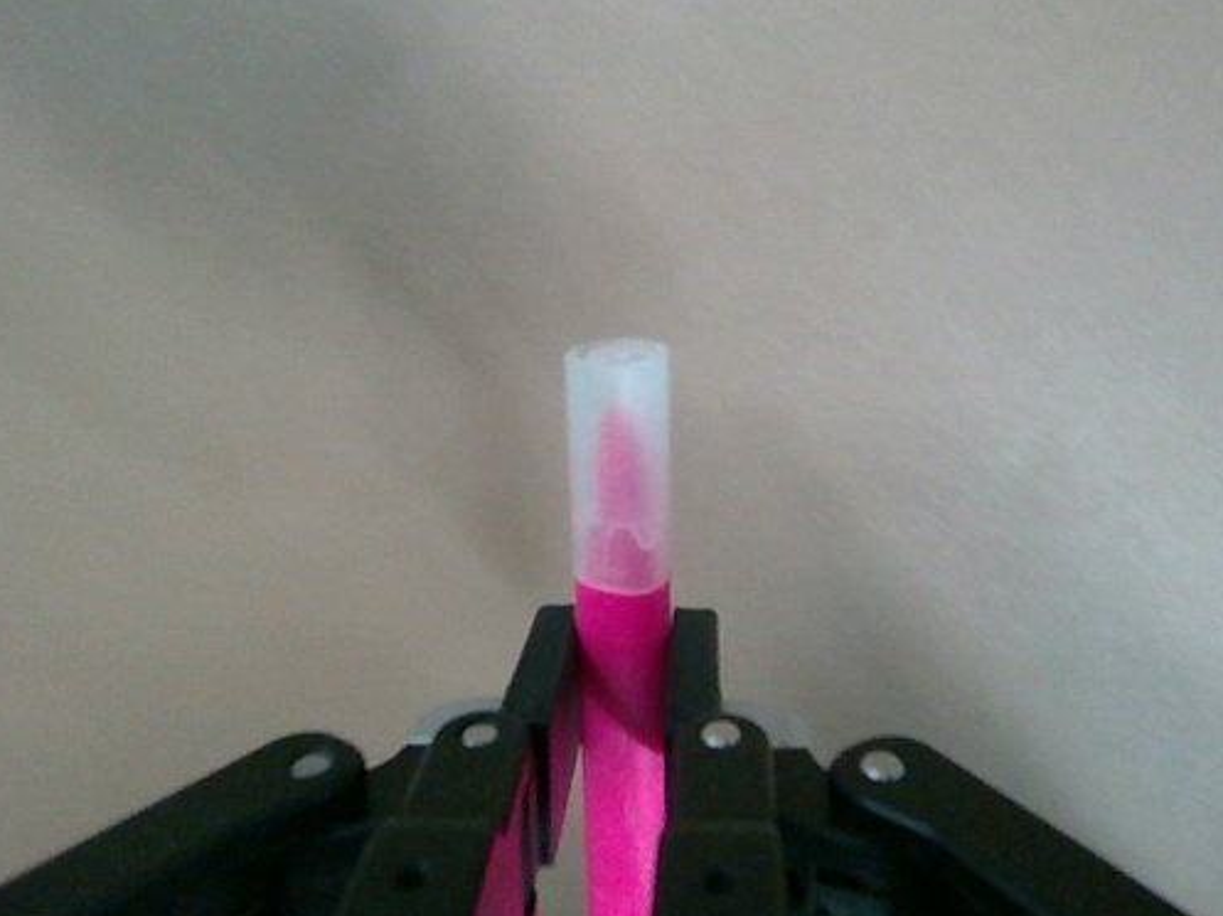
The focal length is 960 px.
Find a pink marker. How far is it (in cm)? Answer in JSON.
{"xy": [616, 382], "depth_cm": 13.6}
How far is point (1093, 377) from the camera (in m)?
0.277
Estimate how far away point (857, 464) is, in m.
0.287
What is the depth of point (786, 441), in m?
0.287
